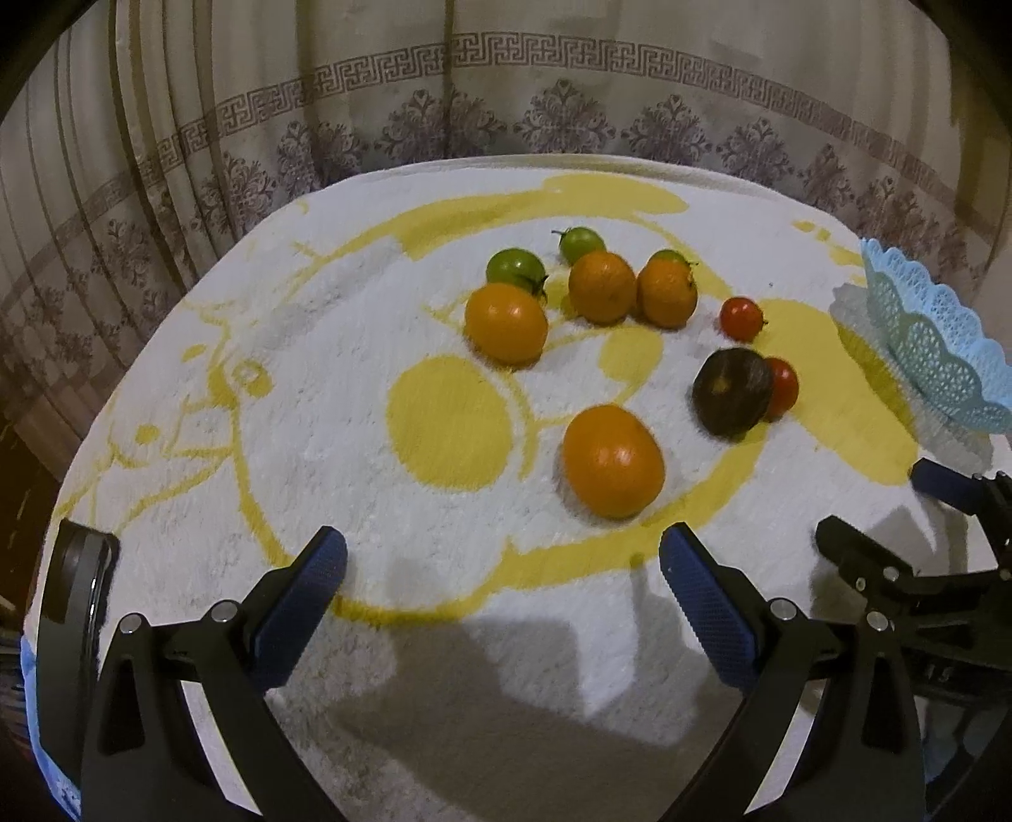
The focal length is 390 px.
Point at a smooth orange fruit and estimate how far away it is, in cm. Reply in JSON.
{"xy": [613, 463], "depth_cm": 12.4}
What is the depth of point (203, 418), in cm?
16.9
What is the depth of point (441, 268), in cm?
24.5
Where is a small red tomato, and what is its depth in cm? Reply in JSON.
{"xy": [743, 320], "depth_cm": 18.9}
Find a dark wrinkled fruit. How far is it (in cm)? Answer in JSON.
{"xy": [732, 389], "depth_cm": 14.6}
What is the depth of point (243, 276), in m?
0.268
